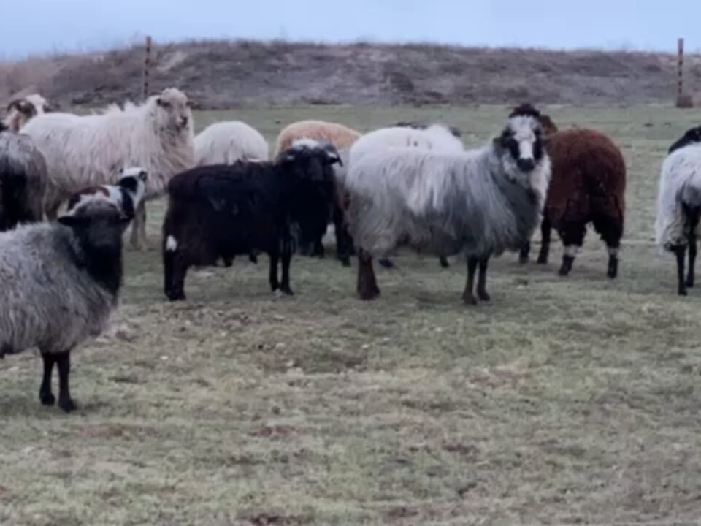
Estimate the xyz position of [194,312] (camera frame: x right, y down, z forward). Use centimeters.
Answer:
(-124, 39, 1219)

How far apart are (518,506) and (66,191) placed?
30.7ft

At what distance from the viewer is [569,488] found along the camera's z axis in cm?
764

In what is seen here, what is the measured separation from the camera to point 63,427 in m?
8.56

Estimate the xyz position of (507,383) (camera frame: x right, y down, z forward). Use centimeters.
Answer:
(102, 79, 1002)

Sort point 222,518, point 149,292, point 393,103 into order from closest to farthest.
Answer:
point 222,518 → point 149,292 → point 393,103

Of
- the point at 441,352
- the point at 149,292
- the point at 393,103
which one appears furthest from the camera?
the point at 393,103

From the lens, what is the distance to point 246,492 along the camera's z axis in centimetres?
739

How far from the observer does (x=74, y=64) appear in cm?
4709

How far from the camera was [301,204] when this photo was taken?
13.1 m

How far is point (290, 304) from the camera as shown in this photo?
41.2 ft

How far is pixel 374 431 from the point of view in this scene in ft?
28.4

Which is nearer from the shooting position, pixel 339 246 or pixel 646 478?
pixel 646 478

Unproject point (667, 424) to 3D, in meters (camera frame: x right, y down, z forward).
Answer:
(1.87, 0.95, 9.09)

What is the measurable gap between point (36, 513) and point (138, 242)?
917 centimetres

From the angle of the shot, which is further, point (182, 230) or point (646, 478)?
point (182, 230)

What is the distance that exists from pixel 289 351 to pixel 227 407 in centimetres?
172

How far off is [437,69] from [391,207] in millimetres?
34132

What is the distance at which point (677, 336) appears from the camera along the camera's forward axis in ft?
38.0

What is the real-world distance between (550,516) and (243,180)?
20.9 feet

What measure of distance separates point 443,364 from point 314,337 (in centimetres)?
110

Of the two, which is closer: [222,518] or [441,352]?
[222,518]

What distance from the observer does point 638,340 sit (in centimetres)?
1147
